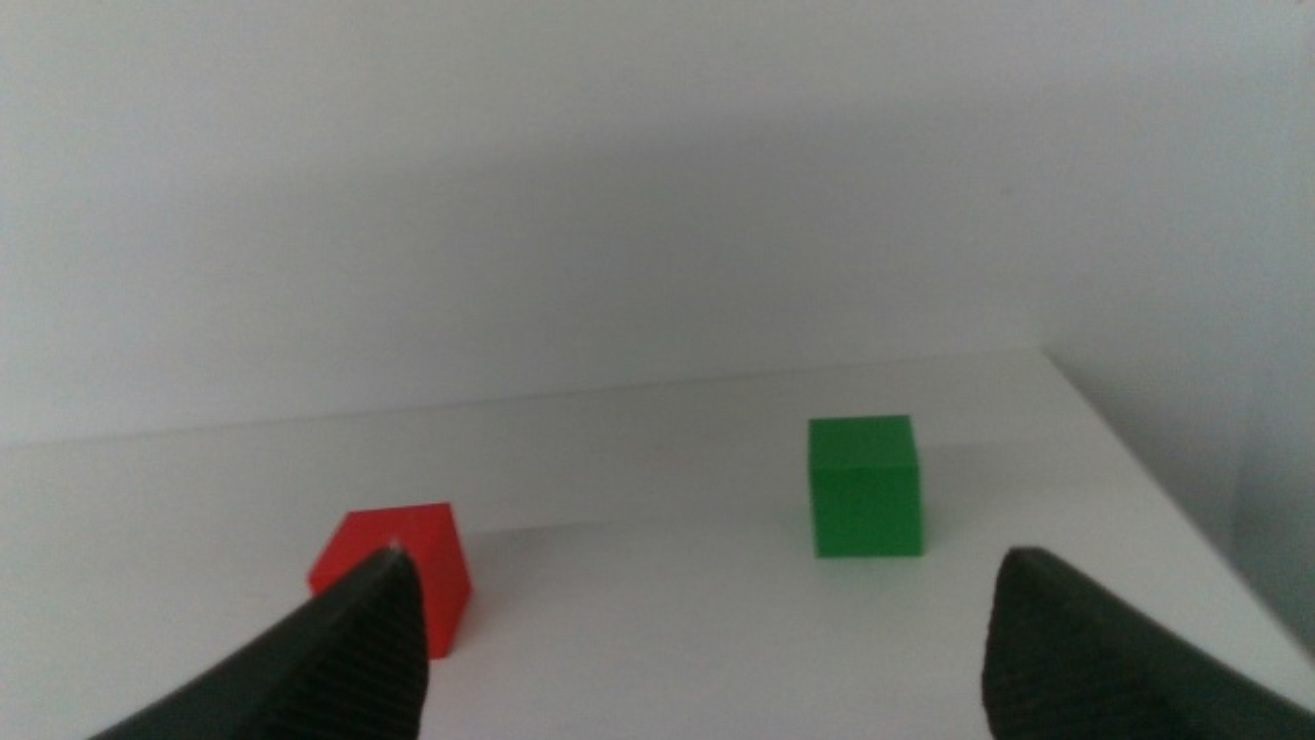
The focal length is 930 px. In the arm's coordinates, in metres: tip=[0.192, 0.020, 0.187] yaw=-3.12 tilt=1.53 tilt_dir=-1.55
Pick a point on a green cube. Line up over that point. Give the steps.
Green cube: at (863, 488)
Spot straight below the gripper: below the image
Offset right in the image ≈ 0.073 m
Offset up in the image ≈ 0.275 m
Image right, in the arm's axes = (cos(yaw), sin(yaw)) = (cos(-3.12), sin(-3.12)) = (-1.000, -0.022)
Image up, in the arm's axes = (-sin(yaw), cos(yaw)) = (0.022, -1.000)
Move = offset right × image right + offset up × image up = 0.073 × (-1.000, -0.022) + 0.275 × (0.022, -1.000) = (-0.067, -0.277) m
Target = tip + move = (0.192, 0.020) + (-0.067, -0.277) = (0.125, -0.257) m
Length of the move = √((-0.067)² + (-0.277)²) = 0.285 m
Lined up before the move (within 0.02 m)? 0.285 ≥ 0.02, so no
